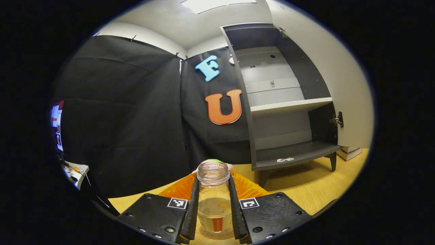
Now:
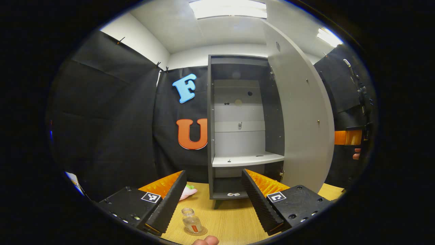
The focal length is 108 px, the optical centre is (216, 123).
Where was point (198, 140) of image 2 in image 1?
[231, 112]
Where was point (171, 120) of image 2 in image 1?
[199, 99]
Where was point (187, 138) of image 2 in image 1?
[218, 112]
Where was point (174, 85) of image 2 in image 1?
[197, 68]
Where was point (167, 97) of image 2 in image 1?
[192, 79]
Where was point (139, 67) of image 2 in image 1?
[158, 57]
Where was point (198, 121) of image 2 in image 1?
[228, 93]
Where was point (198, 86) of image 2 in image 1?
[221, 64]
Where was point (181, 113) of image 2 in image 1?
[209, 90]
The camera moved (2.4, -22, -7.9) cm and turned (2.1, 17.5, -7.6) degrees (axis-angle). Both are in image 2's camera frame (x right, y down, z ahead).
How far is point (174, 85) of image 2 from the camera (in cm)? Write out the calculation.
In image 1: (197, 68)
Lens distortion: too large to triangulate
Depth by eye ≈ 103.2 cm
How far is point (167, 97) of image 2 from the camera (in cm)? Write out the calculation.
In image 1: (192, 79)
Lens distortion: too large to triangulate
Depth by eye ≈ 99.4 cm
